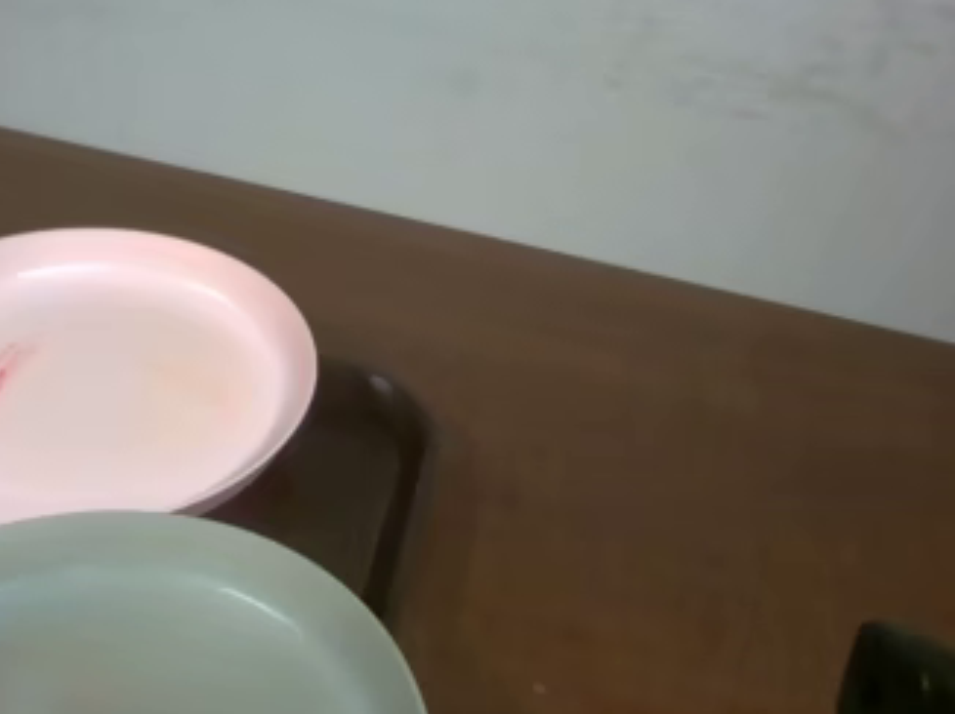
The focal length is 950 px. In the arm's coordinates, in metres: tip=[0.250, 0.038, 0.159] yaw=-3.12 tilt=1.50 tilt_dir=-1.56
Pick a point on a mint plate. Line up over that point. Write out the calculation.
Mint plate: at (159, 689)
Going straight down, the gripper lands: below the image
Error right in the image ≈ -0.044 m
Error up in the image ≈ 0.128 m
Image right, in the arm's axes = (cos(yaw), sin(yaw)) = (cos(-3.12), sin(-3.12)) = (-1.000, -0.022)
Image up, in the arm's axes = (-sin(yaw), cos(yaw)) = (0.022, -1.000)
Move = error right × image right + error up × image up = -0.044 × (-1.000, -0.022) + 0.128 × (0.022, -1.000) = (0.047, -0.127) m
New position = tip + move = (0.250, 0.038) + (0.047, -0.127) = (0.297, -0.089) m
Length of the move = √(0.047² + (-0.127)²) = 0.135 m
Lined up already (within 0.02 m)? 0.135 ≥ 0.02, so no
